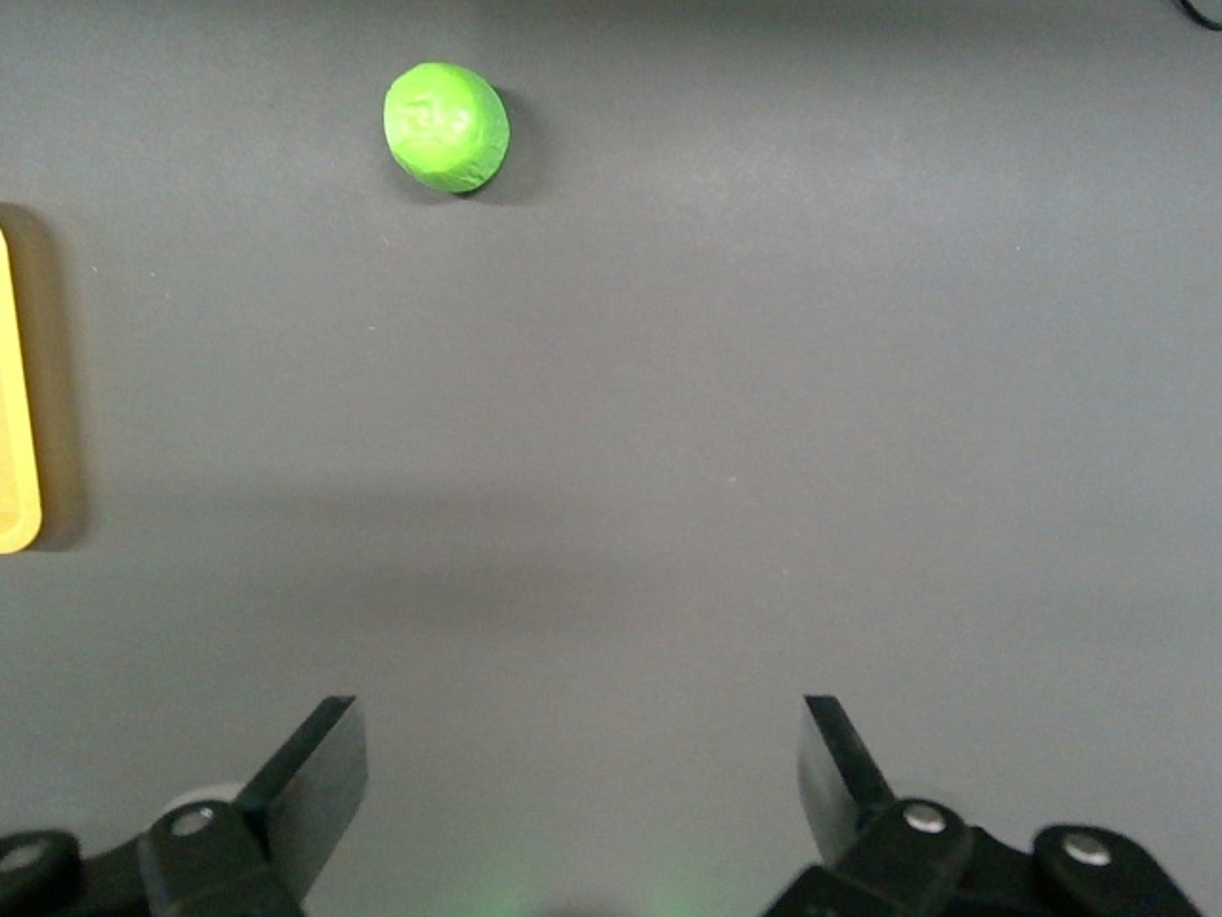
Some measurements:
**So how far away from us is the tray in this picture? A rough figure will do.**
532 millimeters

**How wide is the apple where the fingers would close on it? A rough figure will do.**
79 millimeters

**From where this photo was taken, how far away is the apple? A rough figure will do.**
442 millimeters

